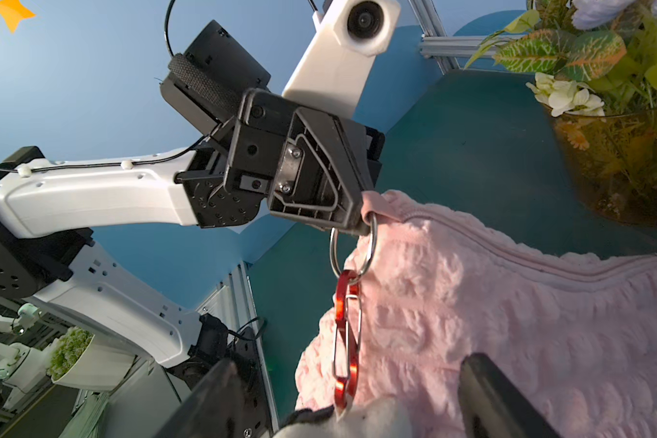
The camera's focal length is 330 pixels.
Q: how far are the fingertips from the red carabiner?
0.066 meters
